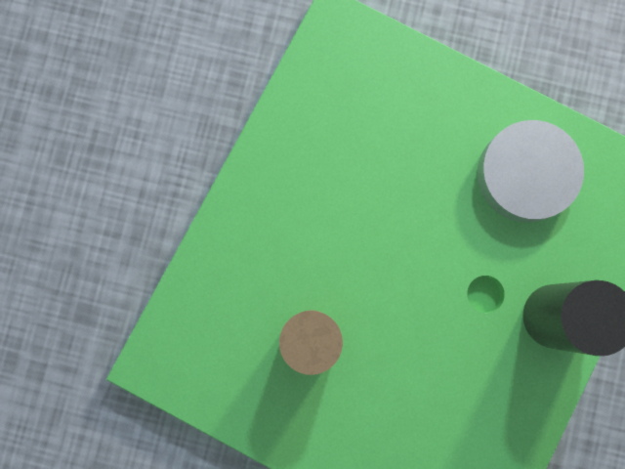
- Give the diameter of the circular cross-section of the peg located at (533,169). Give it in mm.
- Around 41 millimetres.
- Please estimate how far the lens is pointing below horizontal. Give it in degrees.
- Around 84 degrees.
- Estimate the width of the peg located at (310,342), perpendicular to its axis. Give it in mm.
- Around 23 millimetres.
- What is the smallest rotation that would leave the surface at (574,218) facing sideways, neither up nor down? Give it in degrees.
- Around 90 degrees.
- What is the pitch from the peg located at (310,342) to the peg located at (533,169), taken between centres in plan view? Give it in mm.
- Around 115 millimetres.
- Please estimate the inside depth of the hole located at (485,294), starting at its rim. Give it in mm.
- Around 7 millimetres.
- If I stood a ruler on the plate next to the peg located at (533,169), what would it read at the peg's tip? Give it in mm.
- Around 12 millimetres.
